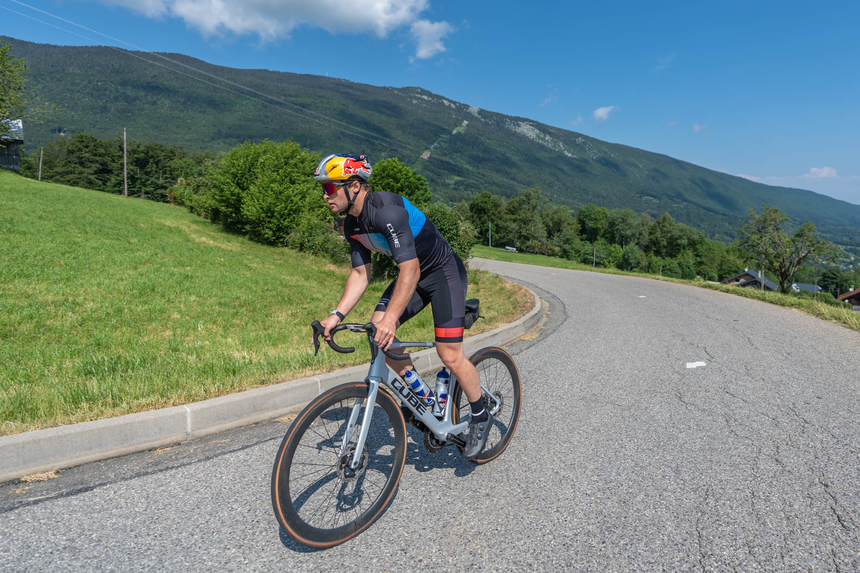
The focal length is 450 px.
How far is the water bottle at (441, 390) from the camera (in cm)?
314.8
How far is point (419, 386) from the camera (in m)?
2.898
